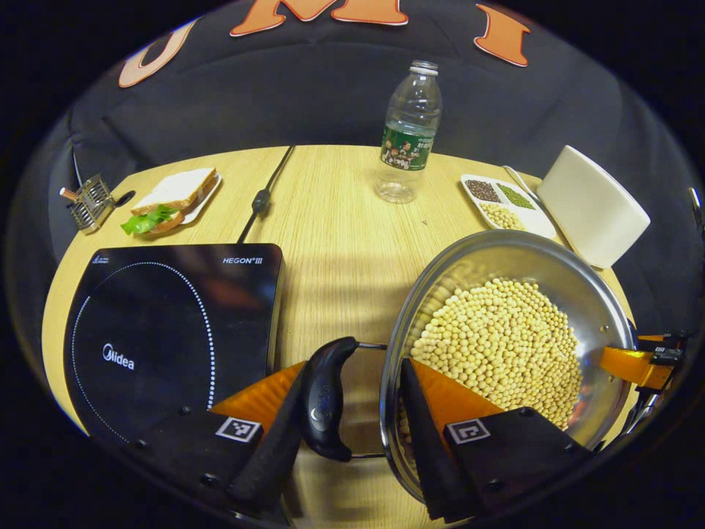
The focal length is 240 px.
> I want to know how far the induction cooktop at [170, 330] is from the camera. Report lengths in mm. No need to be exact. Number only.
126
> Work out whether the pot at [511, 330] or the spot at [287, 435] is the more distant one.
pot at [511, 330]
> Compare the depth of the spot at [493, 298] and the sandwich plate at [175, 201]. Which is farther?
sandwich plate at [175, 201]
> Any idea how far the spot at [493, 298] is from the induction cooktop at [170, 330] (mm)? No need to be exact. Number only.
280
